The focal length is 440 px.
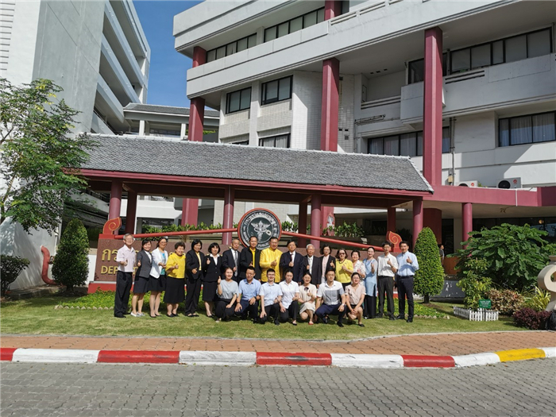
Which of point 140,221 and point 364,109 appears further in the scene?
point 140,221

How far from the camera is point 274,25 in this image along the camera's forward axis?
28953 mm

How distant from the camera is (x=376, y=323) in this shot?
10070mm

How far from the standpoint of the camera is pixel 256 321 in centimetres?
947

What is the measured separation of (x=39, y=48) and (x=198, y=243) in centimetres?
1013

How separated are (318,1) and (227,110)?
358 inches

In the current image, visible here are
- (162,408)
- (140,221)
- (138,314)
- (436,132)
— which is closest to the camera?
(162,408)

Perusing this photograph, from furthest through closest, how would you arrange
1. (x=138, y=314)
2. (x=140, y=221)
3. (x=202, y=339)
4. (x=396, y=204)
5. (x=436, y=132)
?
(x=140, y=221)
(x=436, y=132)
(x=396, y=204)
(x=138, y=314)
(x=202, y=339)

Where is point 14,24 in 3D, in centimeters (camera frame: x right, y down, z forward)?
(-846, -592, 1428)

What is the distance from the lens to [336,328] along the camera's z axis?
9359mm

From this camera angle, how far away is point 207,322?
9344 millimetres

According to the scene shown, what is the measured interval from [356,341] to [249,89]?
2385cm

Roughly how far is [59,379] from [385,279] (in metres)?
7.41

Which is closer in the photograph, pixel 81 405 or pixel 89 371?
pixel 81 405

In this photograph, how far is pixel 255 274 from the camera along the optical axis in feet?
33.6

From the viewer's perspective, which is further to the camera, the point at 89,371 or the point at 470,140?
the point at 470,140

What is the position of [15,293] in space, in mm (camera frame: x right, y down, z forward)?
(-7534, 2439, 12750)

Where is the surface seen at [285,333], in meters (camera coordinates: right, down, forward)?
(0.15, 2.46, 8.75)

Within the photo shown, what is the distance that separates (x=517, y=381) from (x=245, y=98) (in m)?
26.1

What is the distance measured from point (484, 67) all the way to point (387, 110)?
5732mm

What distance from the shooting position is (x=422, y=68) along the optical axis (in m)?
25.7

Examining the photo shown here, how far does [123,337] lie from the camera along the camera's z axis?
7969 millimetres

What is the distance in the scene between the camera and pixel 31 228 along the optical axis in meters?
14.6
